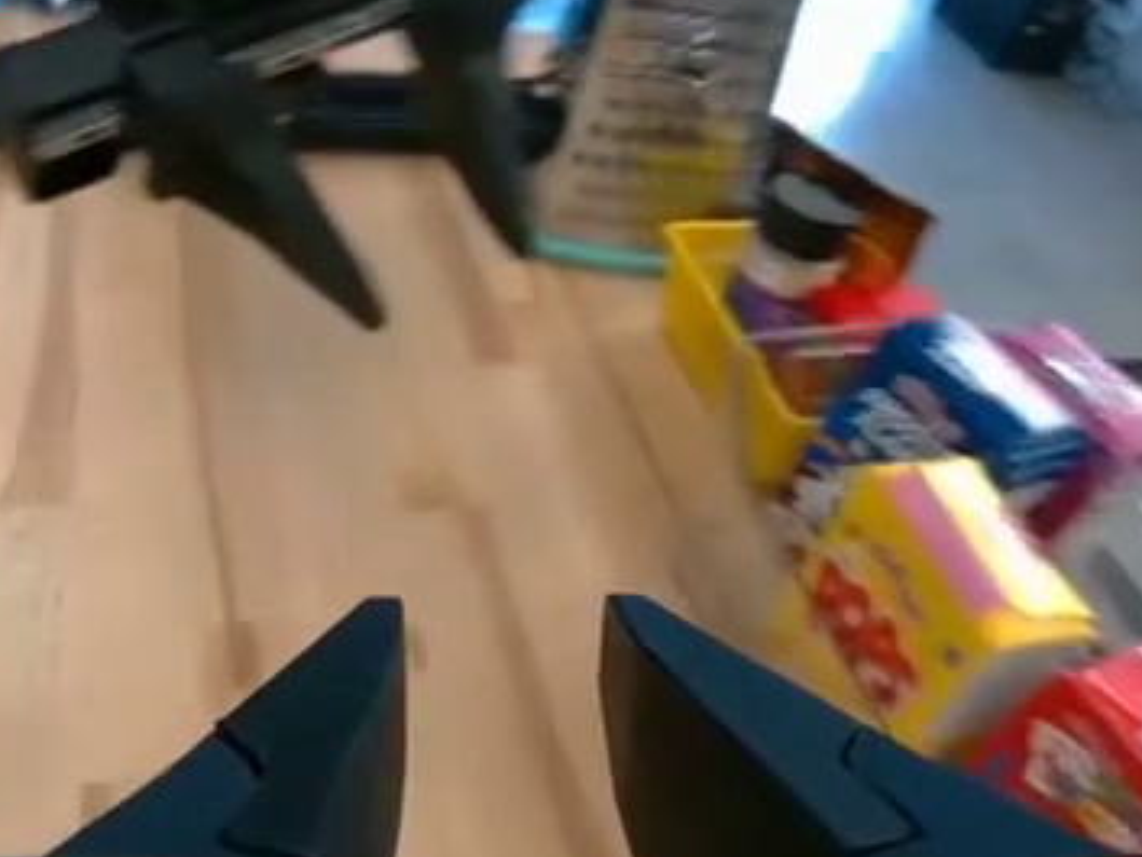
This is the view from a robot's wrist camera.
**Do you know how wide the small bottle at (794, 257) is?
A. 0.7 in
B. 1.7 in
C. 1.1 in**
B

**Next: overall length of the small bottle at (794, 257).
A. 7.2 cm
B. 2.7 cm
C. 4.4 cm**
A

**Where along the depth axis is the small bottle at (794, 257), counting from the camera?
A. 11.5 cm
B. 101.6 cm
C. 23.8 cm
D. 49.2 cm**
D

